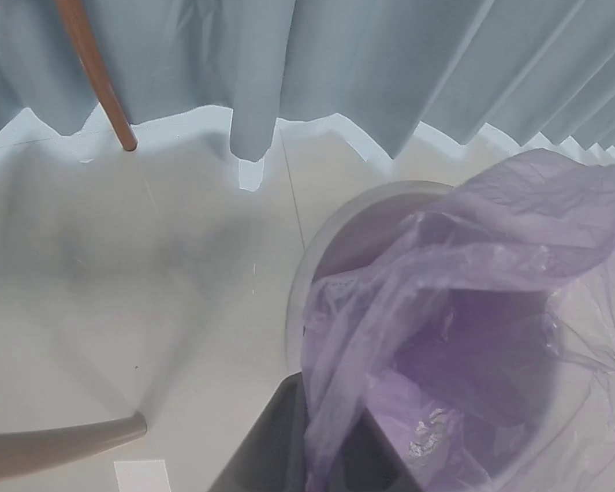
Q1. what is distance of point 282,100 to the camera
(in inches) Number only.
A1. 16.7

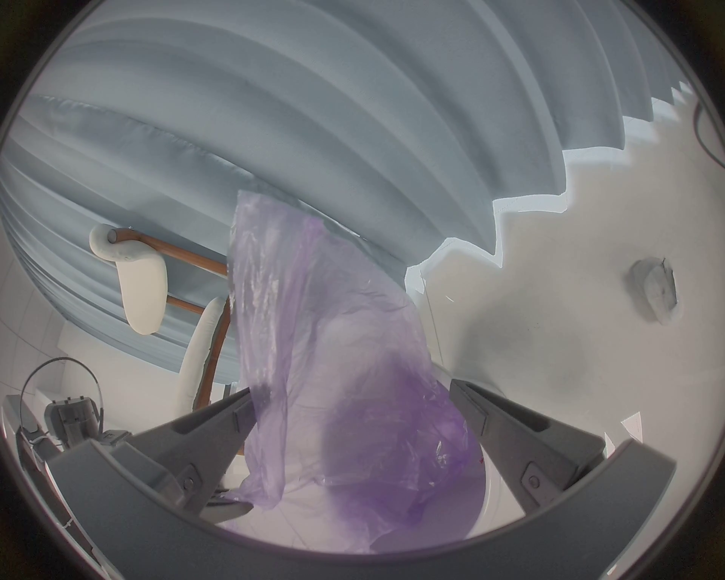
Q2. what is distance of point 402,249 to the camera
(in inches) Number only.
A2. 16.7

